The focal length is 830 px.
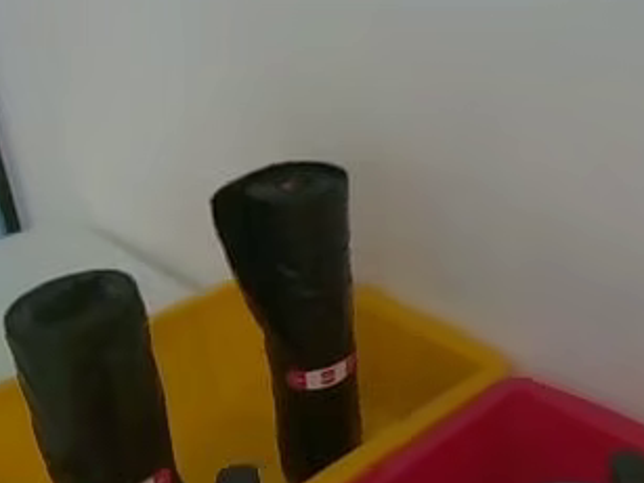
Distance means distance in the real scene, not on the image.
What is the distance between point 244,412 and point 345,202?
16.7cm

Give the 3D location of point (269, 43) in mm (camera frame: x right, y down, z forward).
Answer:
(-28, -108, 467)

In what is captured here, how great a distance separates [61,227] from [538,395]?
450mm

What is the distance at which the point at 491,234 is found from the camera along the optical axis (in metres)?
0.381

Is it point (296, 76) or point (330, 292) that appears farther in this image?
point (296, 76)

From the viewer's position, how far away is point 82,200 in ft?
2.353

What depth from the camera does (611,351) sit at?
0.347 meters

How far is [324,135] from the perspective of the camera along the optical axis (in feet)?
1.495

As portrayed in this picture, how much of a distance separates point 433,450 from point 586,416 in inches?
2.70

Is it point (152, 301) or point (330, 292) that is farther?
point (152, 301)

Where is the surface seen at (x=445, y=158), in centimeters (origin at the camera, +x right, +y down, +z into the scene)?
(5.9, -3.9, 39.2)

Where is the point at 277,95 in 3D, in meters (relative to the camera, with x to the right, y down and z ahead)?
(-0.024, -0.081, 0.476)

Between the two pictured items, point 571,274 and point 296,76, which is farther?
point 296,76

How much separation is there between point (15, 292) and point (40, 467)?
218 millimetres

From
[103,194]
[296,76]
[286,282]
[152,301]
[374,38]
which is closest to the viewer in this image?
[286,282]

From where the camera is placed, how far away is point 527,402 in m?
0.358

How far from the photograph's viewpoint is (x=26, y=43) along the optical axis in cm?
69.8

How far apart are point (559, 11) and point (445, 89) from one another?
0.236 feet

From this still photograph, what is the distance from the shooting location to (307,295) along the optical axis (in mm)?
352

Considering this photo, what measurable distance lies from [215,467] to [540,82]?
25.0 centimetres

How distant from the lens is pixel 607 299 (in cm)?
34.2

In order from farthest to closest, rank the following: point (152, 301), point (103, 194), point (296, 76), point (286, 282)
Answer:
point (103, 194)
point (152, 301)
point (296, 76)
point (286, 282)

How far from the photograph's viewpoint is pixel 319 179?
0.353 meters
